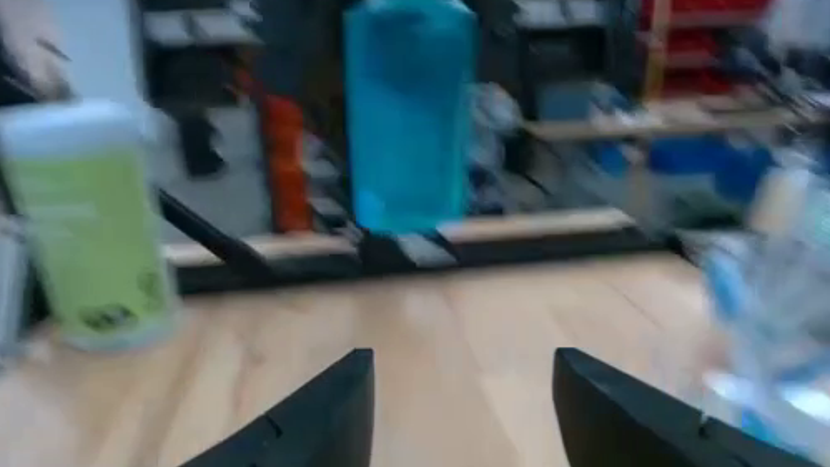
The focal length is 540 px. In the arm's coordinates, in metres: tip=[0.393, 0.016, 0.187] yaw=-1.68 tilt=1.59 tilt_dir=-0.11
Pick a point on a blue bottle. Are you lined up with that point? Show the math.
Blue bottle: pixel (411, 24)
Where the gripper would land if lowered vertically: below the picture
Offset right in the picture ≈ -0.006 m
Offset up in the picture ≈ 0.067 m
Picture right, in the arm's axes = (cos(yaw), sin(yaw)) = (cos(-1.68), sin(-1.68)) = (-0.109, -0.994)
Picture up, in the arm's axes = (-sin(yaw), cos(yaw)) = (0.994, -0.109)
Move = offset right × picture right + offset up × picture up = -0.006 × (-0.109, -0.994) + 0.067 × (0.994, -0.109) = (0.067, -0.001) m
Target = tip + move = (0.393, 0.016) + (0.067, -0.001) = (0.460, 0.015) m
Length of the move = √(0.067² + (-0.001)²) = 0.067 m
Lined up (within 0.02 m)? 0.067 ≥ 0.02, so no
